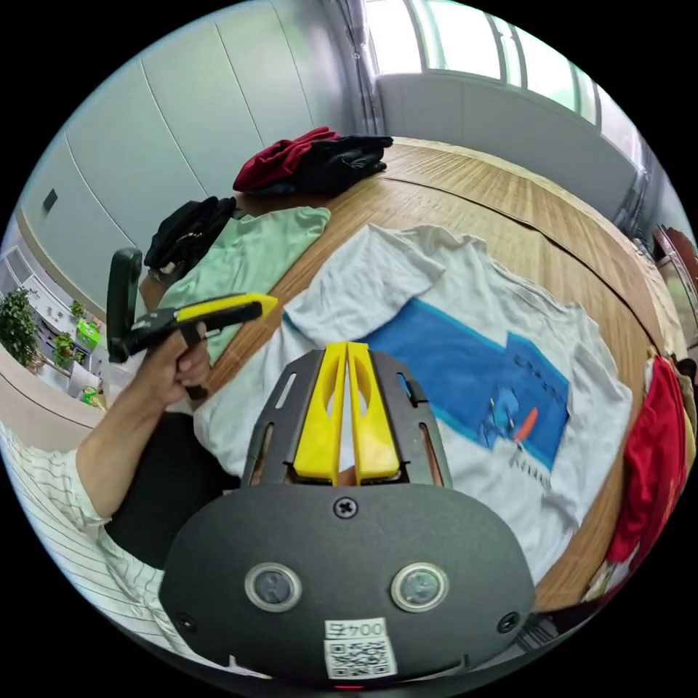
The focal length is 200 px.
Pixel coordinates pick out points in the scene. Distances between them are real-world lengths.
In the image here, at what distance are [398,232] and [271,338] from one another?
0.368 meters

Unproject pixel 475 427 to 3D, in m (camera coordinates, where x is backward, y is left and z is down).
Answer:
(-0.238, -0.182, 0.103)

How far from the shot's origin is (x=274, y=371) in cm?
29.8

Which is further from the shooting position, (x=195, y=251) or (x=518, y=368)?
(x=195, y=251)

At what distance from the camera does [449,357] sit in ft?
0.947

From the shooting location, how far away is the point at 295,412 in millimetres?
76

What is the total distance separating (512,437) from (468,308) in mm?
226

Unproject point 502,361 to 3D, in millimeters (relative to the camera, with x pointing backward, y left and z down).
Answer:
(-272, -254, 14)

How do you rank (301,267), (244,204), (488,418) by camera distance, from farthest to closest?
(244,204) > (301,267) > (488,418)

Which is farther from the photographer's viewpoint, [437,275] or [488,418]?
[437,275]

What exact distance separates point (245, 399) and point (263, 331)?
0.133 meters

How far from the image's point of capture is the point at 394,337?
12.27 inches

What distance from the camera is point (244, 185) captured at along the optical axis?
0.581 metres

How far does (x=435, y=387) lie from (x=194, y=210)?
0.786m

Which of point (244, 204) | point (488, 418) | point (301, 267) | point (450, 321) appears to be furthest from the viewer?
point (244, 204)

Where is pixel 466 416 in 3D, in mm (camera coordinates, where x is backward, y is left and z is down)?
(-248, -170, 89)

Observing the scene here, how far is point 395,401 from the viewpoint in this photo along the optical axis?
80mm

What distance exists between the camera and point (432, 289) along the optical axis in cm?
34.3

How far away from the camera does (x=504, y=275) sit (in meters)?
0.329

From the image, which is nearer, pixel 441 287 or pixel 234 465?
pixel 234 465

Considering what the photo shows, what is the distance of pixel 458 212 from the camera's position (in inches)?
16.99

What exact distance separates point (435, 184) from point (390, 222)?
33.1cm

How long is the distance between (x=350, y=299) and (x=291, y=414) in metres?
0.291
